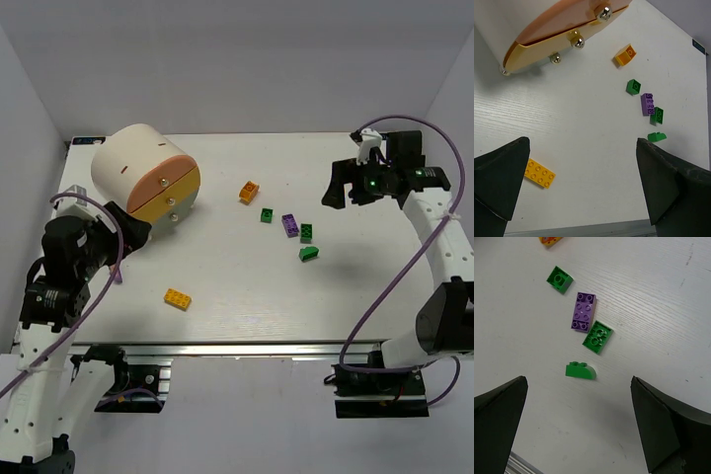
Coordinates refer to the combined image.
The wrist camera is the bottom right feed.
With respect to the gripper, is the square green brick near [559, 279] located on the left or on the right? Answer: Left.
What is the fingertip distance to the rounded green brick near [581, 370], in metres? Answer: 0.177 m.
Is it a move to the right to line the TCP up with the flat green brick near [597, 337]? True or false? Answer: True.
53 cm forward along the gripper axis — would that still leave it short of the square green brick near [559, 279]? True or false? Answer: False.
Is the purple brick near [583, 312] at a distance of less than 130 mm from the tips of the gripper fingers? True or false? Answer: False.
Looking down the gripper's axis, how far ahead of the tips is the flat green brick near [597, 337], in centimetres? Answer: 15.4 cm.
